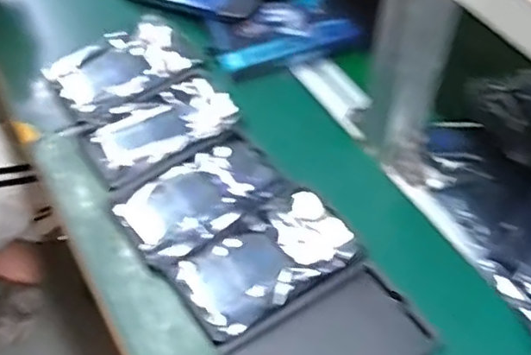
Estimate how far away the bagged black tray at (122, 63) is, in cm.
70.4
